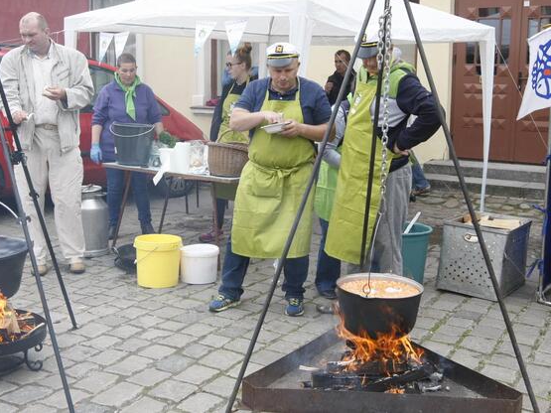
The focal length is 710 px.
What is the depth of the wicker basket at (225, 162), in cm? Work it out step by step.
Edges: (207, 159), (248, 159)
Real size: about 33.5 cm
Apparent size = 248 - 207 = 41 px
Distance = focal length * real size / apparent size = 710 * 33.5 / 41 = 580.1 cm
